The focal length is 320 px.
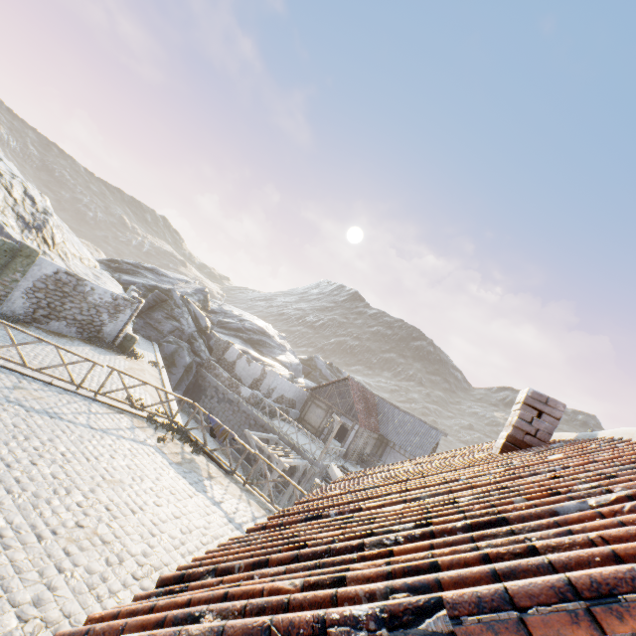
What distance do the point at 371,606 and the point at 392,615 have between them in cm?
8

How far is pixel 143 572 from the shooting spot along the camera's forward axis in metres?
5.98

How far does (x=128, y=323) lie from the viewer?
18.8 metres

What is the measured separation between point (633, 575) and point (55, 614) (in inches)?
270

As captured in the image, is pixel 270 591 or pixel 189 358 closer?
pixel 270 591

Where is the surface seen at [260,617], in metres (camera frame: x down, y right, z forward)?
(1.23, -0.23, 1.30)

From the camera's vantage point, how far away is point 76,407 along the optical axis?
33.2ft

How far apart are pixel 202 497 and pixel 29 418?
5.03 metres

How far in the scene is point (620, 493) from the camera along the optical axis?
70.6 inches

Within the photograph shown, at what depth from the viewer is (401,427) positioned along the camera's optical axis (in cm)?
2995

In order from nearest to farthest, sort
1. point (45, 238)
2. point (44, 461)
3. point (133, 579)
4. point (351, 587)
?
point (351, 587) → point (133, 579) → point (44, 461) → point (45, 238)

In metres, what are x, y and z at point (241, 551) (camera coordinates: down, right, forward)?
(1.88, -0.61, 2.57)

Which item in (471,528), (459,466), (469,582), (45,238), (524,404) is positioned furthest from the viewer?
(45,238)

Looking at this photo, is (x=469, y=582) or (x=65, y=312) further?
(x=65, y=312)

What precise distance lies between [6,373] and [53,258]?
1288cm

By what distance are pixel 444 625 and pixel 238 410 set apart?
82.1 feet

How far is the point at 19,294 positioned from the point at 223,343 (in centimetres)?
1692

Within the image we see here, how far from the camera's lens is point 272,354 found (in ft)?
133

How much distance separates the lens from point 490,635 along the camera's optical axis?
1.04 metres

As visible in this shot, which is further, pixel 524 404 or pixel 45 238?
pixel 45 238

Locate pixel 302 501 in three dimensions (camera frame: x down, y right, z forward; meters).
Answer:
(2.78, -0.23, 4.82)

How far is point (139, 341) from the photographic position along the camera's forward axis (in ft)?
79.4

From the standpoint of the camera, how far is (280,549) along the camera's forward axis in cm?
233
